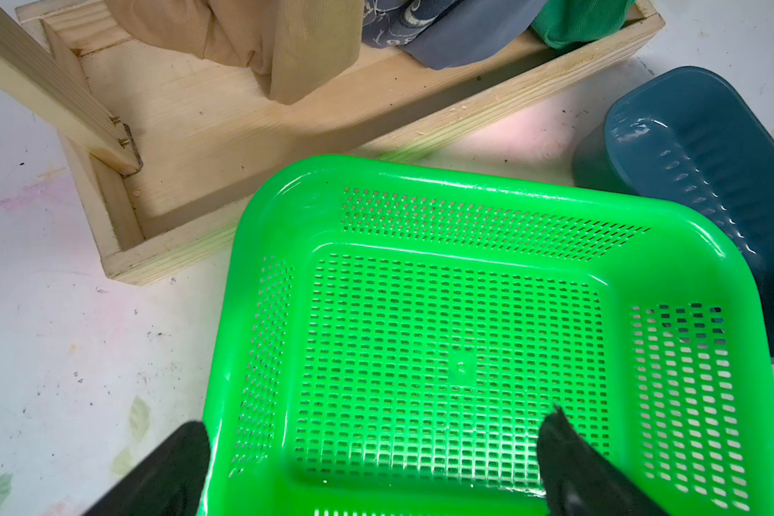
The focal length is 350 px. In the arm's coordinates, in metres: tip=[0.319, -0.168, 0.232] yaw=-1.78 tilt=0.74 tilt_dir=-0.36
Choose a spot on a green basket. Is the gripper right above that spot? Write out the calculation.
Green basket: at (435, 301)
Where the gripper would land: (336, 358)
Offset right in the image ≈ 0.089 m
Offset up in the image ≈ 0.044 m
Image right, in the arm's axes = (cos(yaw), sin(yaw)) = (cos(-1.78), sin(-1.78)) = (-0.208, -0.978)
Image up, in the arm's axes = (-sin(yaw), cos(yaw)) = (0.978, -0.208)
Move = offset right × image right + offset up × image up = 0.089 × (-0.208, -0.978) + 0.044 × (0.978, -0.208) = (0.025, -0.096) m
Target = tip + move = (0.319, -0.168) + (0.025, -0.096) = (0.344, -0.264) m
Distance to move = √(0.025² + (-0.096)²) = 0.099 m
Lined up (within 0.02 m)? 0.099 ≥ 0.02, so no
